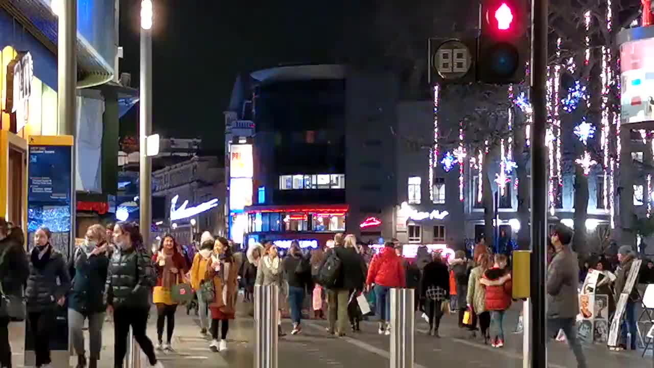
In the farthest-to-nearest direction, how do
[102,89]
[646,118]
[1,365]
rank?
[102,89]
[646,118]
[1,365]

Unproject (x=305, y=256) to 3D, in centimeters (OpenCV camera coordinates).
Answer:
(-53, 182, 2980)

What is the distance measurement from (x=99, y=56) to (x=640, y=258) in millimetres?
21560

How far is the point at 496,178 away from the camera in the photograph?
6738 cm

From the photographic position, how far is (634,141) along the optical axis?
149 ft

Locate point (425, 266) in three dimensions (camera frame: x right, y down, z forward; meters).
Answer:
(2.08, 1.74, 25.06)

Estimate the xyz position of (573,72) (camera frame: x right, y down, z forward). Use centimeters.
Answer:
(648, -293, 3122)

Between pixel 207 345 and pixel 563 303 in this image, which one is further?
pixel 207 345

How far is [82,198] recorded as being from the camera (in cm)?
4638

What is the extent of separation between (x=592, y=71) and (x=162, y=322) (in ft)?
57.0

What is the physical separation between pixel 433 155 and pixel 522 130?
1267 inches

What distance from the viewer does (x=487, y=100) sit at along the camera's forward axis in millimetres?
35656

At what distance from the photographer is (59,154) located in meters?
13.9

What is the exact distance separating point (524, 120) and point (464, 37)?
1184 inches

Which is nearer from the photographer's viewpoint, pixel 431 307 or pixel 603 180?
pixel 431 307

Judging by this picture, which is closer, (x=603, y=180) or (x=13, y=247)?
(x=13, y=247)

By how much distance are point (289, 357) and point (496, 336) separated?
196 inches

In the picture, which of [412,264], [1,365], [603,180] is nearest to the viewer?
[1,365]

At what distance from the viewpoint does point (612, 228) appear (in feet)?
109

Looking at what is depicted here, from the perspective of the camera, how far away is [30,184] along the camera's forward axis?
45.5 feet

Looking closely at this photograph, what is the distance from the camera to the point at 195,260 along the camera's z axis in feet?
65.6

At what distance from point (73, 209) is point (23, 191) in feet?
36.2

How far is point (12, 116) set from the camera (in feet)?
73.0
